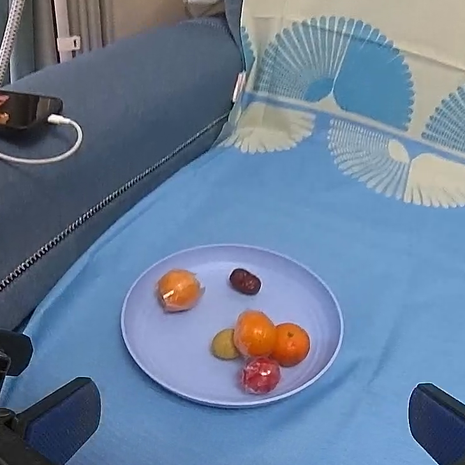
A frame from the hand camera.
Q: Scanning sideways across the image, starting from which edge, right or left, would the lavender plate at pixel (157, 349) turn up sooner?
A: Left
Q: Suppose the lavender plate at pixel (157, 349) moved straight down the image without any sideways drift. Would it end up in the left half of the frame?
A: Yes
